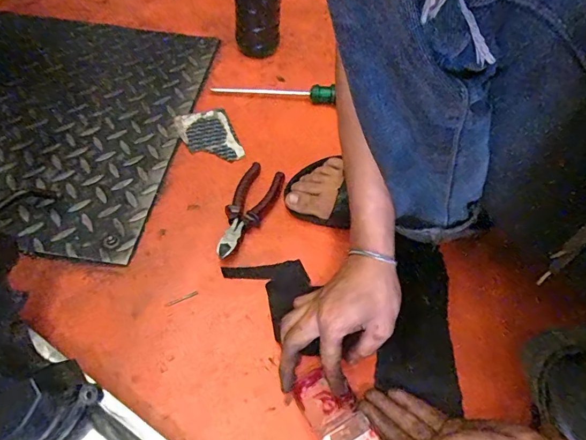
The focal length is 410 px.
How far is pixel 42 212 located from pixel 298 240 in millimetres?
344

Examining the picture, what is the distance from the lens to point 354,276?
403 millimetres

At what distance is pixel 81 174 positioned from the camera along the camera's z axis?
58.1 centimetres

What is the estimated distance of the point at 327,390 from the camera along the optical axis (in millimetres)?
433

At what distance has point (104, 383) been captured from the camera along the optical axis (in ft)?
1.42

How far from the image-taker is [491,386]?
1.483 ft

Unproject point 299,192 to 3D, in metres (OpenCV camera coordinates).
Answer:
(0.009, -0.037, 0.544)

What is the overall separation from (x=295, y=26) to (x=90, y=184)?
1.683 ft

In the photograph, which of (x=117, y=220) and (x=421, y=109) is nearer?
(x=421, y=109)

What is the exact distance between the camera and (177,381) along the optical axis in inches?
17.22

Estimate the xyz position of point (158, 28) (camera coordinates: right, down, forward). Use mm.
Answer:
(-276, -391, 819)

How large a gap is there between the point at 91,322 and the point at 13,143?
0.33 metres

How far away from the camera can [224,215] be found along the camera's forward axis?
0.55 meters

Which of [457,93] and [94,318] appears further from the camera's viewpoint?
[94,318]

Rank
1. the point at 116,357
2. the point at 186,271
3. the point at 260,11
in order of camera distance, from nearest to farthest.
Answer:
the point at 116,357 → the point at 186,271 → the point at 260,11

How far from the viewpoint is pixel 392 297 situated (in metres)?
0.39

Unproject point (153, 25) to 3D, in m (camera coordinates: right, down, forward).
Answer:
(-0.284, -0.396, 0.818)

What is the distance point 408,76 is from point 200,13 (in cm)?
79.6

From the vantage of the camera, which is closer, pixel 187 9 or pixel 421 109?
pixel 421 109

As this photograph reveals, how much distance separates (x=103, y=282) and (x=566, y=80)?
0.48 m

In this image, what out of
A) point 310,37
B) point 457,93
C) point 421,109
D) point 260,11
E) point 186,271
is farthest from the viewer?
point 310,37

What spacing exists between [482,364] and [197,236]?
367 millimetres

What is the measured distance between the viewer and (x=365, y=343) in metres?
0.41
